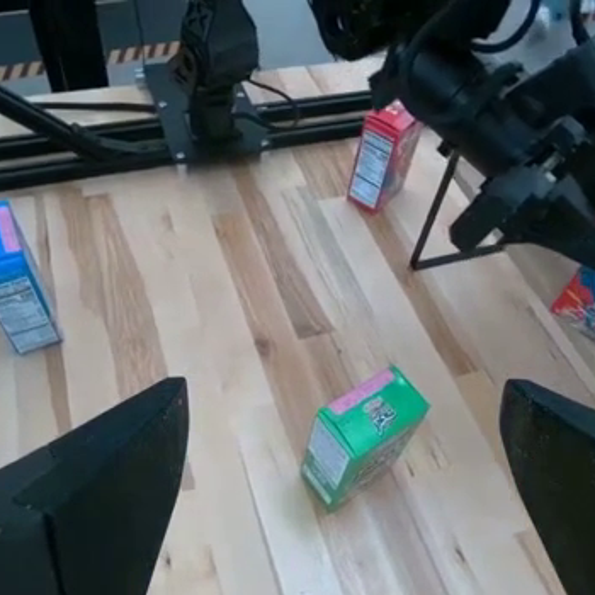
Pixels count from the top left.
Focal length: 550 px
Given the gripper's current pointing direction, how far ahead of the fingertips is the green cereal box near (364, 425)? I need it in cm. 22.6 centimeters.
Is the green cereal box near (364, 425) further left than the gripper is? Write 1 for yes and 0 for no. 0
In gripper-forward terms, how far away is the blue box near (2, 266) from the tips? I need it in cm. 31.8 centimeters.
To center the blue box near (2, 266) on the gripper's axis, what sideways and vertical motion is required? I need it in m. 0.244 meters to the left, then 0.063 meters down.
